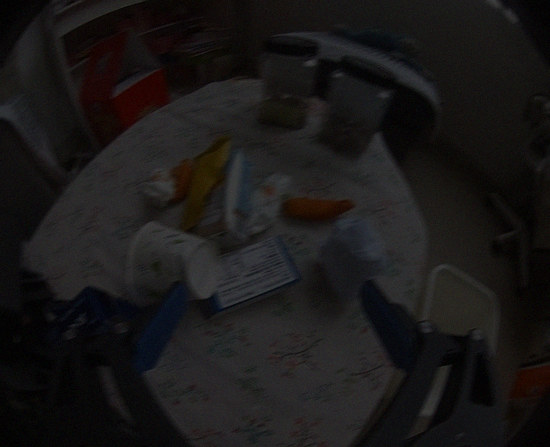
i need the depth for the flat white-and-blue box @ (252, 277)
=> 20.4 cm
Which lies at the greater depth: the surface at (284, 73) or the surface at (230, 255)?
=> The surface at (284, 73)
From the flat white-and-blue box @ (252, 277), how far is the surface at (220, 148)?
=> 16.8 cm
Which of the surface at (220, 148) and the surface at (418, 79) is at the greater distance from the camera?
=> The surface at (418, 79)
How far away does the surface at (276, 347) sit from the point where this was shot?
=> 18.6 cm
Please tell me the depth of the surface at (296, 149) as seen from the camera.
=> 32.9 cm
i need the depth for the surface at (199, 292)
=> 16.3 cm
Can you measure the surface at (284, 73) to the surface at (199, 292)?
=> 32.6 cm
